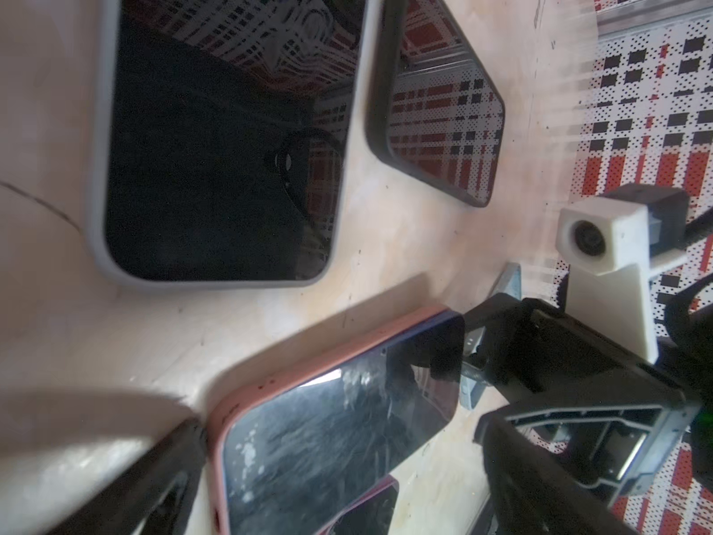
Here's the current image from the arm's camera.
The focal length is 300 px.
Give me the depth of the surface at (101, 98). (Unit: mm) Just the number. -> 58
Give me the direct distance from the pink phone case located at (231, 407) to the surface at (149, 133). (Unit: mm) Just the number. -> 79
How far back from the lens is the surface at (407, 331) in mm? Just the number. -> 158
For this image, determine the depth of the pink phone case located at (231, 407). (Unit: mm) Just the number. -> 98
